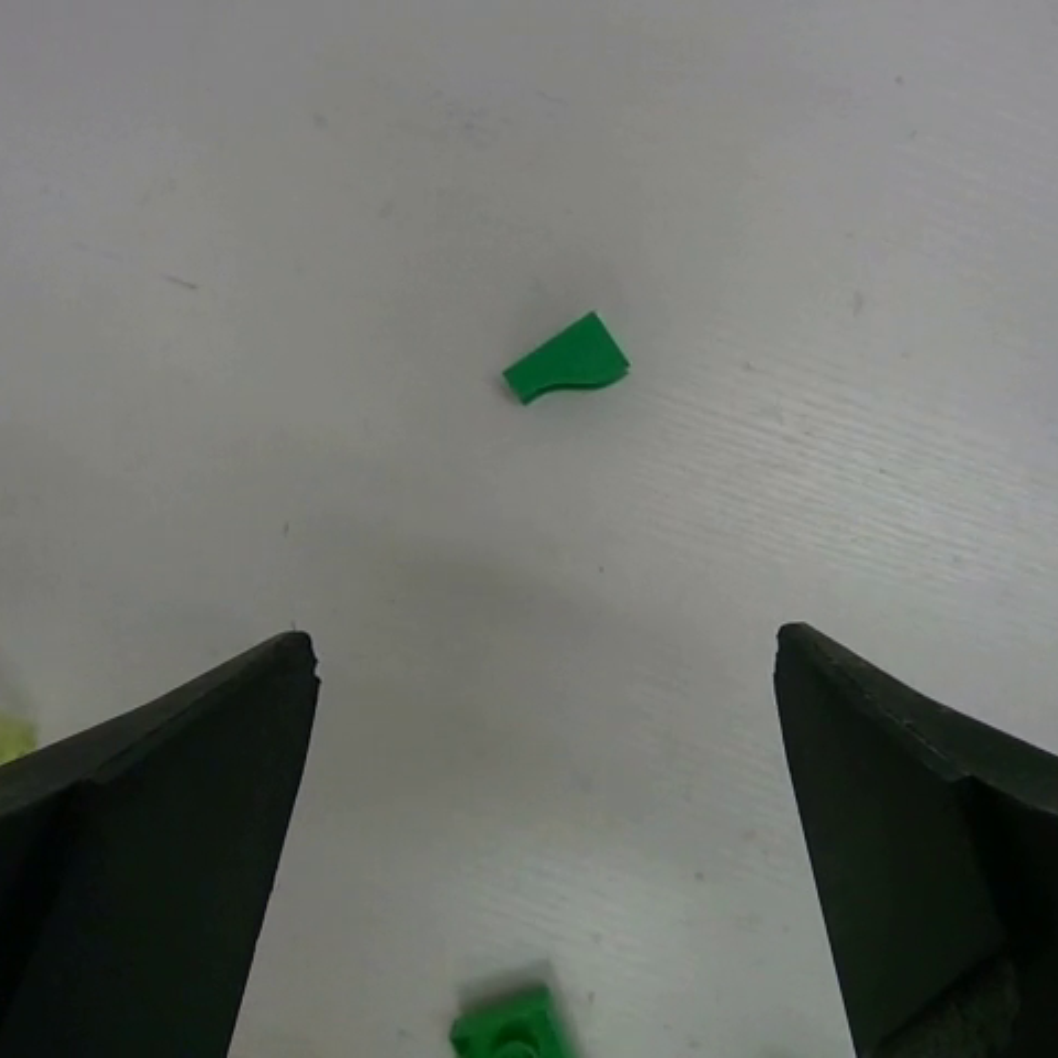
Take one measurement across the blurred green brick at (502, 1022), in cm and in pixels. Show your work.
True size ≈ 3.2 cm
Edge pixels: (455, 1022), (558, 1022)
Size in pixels = 558 - 455 = 103 px
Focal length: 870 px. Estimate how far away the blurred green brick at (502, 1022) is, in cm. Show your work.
Depth = focal length × true size / size in pixels = 870 × 3.2 / 103 = 27.0 cm
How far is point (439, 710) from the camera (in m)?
0.266
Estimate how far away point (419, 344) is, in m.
0.263
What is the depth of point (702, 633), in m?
0.263
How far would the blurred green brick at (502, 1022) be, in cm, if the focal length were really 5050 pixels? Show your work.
Depth = focal length × true size / size in pixels = 5050 × 3.2 / 103 = 156.9 cm
